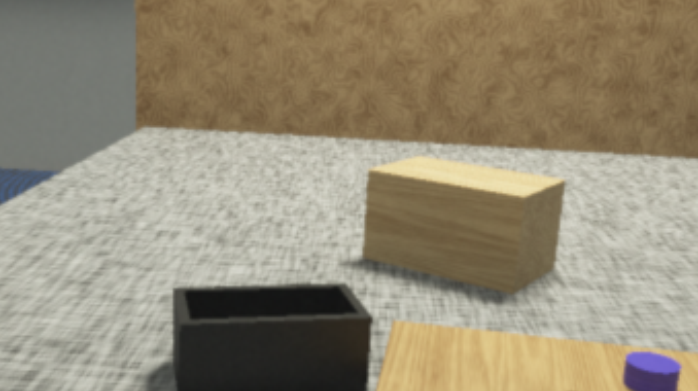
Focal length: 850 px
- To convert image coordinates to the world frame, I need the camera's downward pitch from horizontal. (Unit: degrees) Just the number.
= 13
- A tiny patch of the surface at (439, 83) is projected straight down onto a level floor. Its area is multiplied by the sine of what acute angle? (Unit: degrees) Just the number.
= 0
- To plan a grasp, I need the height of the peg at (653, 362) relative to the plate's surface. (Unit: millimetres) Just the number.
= 11
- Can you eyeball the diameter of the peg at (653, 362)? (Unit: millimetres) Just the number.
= 23
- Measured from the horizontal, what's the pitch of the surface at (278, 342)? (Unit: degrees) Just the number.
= 90
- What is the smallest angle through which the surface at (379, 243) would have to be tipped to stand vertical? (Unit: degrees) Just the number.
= 0
